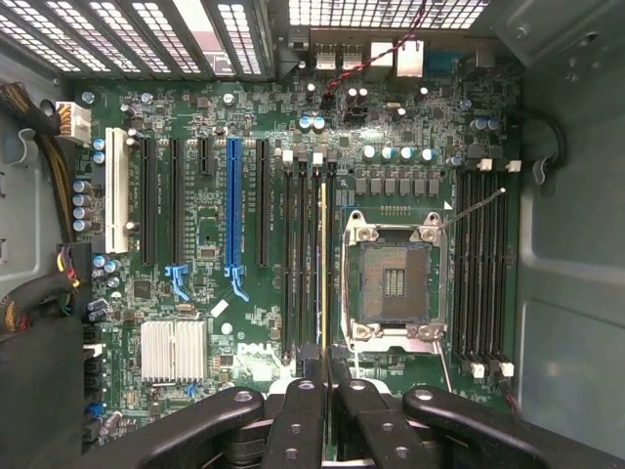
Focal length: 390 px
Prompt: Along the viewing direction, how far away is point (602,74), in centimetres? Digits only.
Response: 20.6

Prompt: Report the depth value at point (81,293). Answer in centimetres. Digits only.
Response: 26.2

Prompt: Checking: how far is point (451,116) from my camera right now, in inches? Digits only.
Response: 10.9

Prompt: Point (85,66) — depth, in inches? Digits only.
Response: 9.9

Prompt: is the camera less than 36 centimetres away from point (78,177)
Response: yep

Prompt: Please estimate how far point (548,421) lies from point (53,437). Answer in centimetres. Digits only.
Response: 31.0

